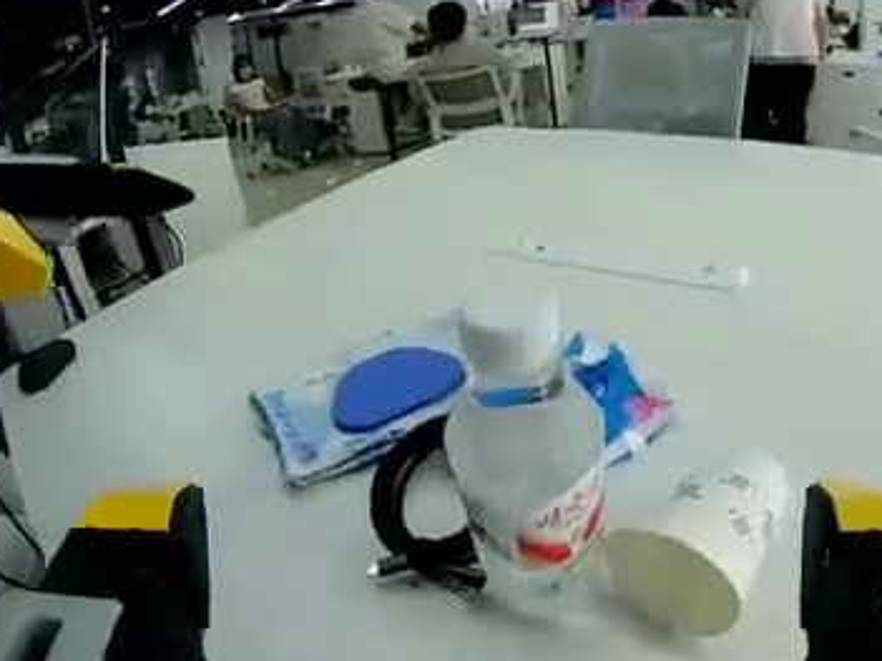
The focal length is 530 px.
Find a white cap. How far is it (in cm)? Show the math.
Position in the image: (506, 333)
Edge pixels: (461, 338), (556, 338)
Span in the image = 556 - 461 = 95 px
Physical span ≈ 3.1 cm
Distance from the camera = focal length * physical span / span in the image = 530 * 3.1 / 95 = 17.3 cm
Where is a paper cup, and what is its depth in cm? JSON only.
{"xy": [684, 566], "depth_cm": 19.3}
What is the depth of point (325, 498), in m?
0.328
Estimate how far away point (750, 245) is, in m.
0.583
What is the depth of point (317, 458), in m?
0.353
